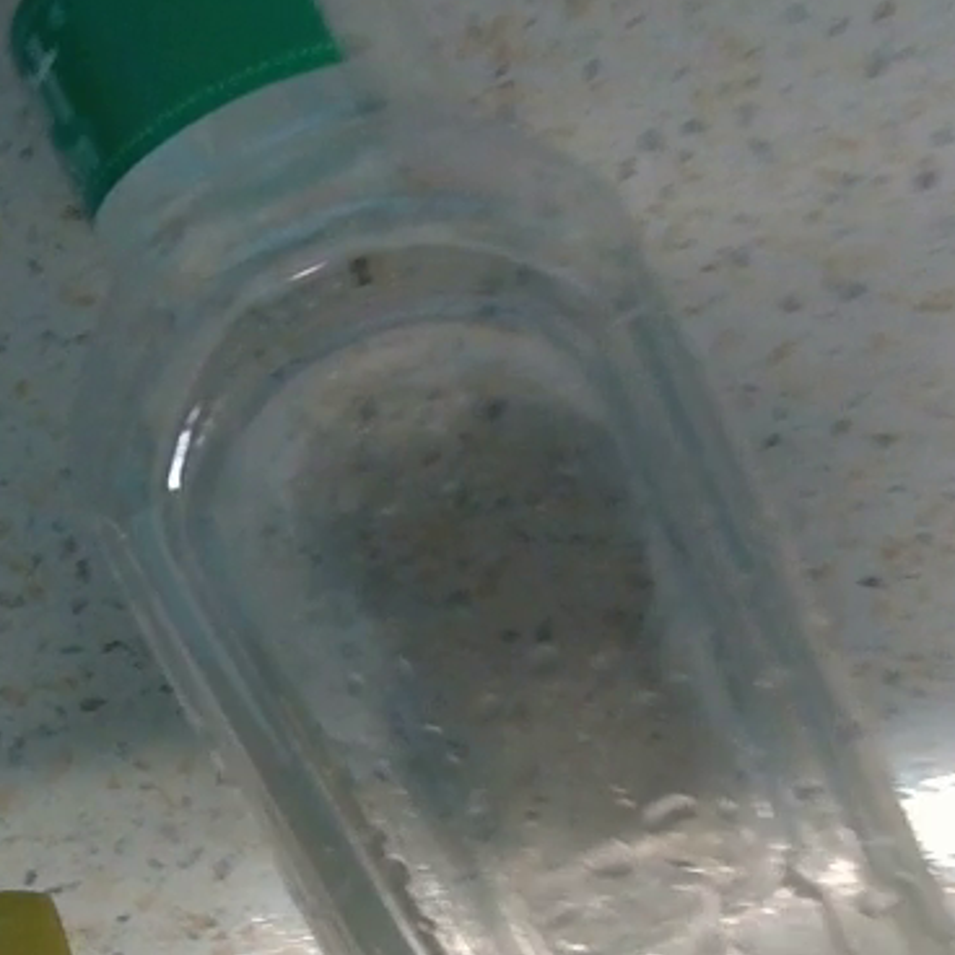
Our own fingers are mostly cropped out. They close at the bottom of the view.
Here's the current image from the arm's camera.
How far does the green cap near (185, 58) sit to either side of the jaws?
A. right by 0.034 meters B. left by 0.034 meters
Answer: B
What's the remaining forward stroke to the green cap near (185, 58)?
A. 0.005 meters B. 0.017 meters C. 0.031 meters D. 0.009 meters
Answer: C
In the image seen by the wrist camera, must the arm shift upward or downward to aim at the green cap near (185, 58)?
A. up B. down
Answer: A
